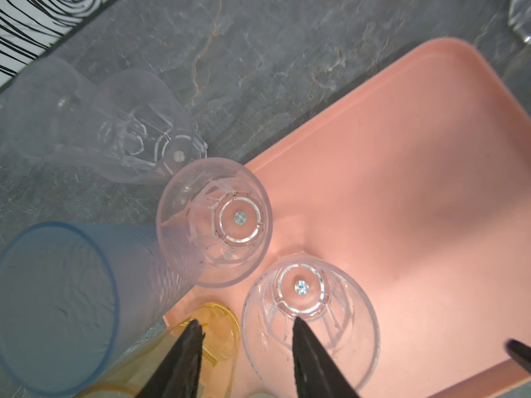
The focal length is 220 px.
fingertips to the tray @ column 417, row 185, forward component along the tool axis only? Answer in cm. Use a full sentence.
The fingertips would come level with the tray after a forward move of 13.3cm.

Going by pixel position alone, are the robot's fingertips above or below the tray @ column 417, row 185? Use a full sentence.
In the photo, the robot's fingertips are below the tray @ column 417, row 185.

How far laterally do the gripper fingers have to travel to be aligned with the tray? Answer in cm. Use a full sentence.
Relative to the jaws, the side-to-side position of the tray is 16.3cm to the right.

